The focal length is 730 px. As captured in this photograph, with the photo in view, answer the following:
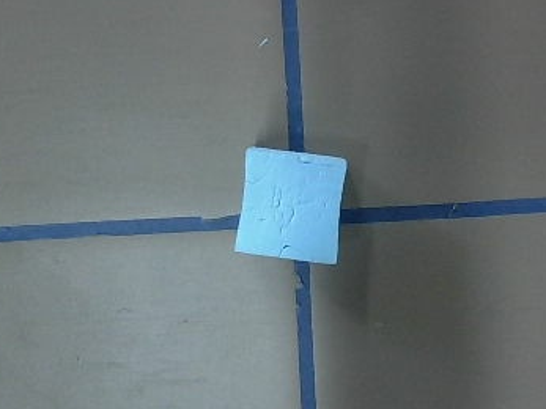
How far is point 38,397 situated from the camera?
0.493 metres

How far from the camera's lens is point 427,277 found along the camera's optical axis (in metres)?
0.474

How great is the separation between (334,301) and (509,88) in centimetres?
17.7

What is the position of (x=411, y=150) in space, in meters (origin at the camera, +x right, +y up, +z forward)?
(0.089, 0.035, 0.465)

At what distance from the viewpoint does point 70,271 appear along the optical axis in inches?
19.02

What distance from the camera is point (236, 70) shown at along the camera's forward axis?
18.29 inches

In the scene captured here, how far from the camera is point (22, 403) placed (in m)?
0.494

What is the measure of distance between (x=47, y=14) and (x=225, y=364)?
251 millimetres

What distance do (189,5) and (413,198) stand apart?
18.8 centimetres

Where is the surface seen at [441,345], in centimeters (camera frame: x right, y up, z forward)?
(11.1, -9.3, 47.9)

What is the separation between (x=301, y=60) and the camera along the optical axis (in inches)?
18.19

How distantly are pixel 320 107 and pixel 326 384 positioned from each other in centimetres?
18.3

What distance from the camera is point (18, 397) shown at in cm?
49.4

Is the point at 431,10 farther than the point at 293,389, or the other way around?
the point at 293,389

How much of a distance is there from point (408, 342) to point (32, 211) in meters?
0.260

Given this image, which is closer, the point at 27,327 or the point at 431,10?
the point at 431,10

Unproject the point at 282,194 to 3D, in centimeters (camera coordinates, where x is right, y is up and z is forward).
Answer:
(0.5, 0.6, 41.0)

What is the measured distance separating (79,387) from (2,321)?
0.218 ft

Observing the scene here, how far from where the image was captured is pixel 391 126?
464mm

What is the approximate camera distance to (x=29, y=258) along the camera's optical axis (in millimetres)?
483
